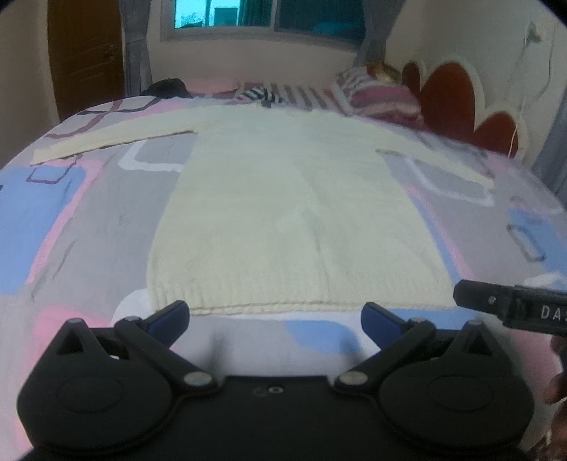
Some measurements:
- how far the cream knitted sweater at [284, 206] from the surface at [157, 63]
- 2144 mm.
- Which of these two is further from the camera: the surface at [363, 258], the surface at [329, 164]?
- The surface at [329, 164].
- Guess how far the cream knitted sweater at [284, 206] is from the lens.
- 343 mm.
